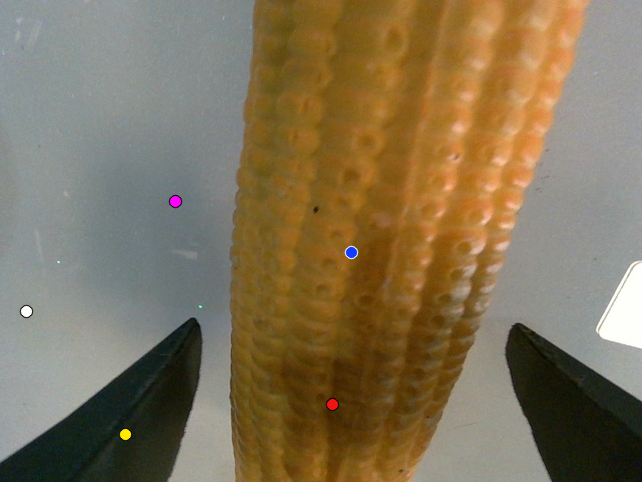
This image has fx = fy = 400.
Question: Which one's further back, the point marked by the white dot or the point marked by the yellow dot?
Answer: point marked by the white dot

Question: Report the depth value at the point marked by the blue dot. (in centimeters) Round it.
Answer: 6

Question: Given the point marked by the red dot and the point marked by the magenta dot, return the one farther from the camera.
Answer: point marked by the magenta dot

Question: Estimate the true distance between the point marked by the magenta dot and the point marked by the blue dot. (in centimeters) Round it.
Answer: 7

